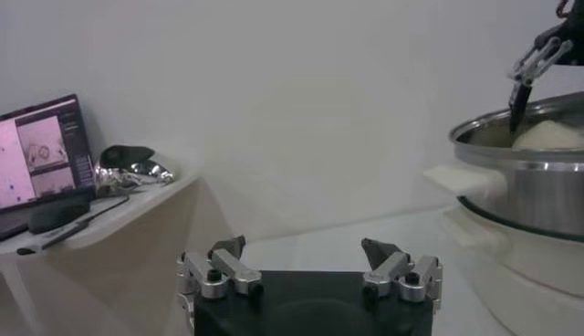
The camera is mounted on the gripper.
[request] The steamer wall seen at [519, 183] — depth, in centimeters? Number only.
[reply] 25.1
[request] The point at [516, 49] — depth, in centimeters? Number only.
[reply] 58.4
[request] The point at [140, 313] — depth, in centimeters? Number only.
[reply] 87.8
